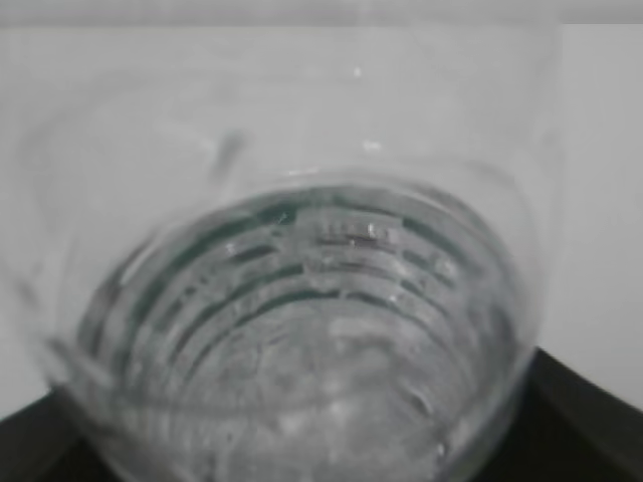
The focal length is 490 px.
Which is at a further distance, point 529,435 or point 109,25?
point 109,25

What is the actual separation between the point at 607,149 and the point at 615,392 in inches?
4.97

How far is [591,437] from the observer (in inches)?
2.63

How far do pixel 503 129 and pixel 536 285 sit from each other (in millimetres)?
104

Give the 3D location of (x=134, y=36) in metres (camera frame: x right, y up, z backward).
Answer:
(-0.152, 0.149, -0.397)

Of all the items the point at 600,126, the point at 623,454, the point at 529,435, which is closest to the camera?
the point at 623,454

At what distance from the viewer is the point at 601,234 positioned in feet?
0.61

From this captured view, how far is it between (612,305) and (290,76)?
0.777 feet

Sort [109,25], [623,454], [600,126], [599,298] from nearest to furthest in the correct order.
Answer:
[623,454]
[599,298]
[600,126]
[109,25]

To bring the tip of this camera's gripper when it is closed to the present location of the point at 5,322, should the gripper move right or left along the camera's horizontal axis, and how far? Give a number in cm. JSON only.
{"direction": "left", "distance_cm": 12.3}

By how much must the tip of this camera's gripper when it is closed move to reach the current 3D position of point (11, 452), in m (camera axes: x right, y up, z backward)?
(-0.040, -0.004, 0.057)

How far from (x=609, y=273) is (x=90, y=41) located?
398 mm

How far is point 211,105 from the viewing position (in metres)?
0.32

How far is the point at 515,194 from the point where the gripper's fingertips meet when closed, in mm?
130

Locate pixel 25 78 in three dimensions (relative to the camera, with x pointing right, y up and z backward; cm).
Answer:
(-21.2, 10.2, -35.3)

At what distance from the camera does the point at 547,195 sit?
0.21 meters

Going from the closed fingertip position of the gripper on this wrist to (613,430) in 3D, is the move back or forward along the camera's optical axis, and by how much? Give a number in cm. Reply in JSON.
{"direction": "back", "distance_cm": 5.2}

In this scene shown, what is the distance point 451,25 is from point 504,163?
0.552ft

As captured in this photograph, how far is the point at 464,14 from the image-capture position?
362 mm

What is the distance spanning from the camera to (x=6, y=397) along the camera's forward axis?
0.16 meters

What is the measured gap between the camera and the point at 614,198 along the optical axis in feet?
0.66

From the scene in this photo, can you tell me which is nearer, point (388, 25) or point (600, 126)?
point (600, 126)

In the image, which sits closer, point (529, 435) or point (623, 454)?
point (623, 454)

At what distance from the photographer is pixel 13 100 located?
0.33 meters

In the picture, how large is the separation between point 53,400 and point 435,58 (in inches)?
11.68

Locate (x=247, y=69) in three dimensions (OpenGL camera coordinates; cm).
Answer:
(-5.2, 10.5, -33.9)

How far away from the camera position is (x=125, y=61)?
362mm
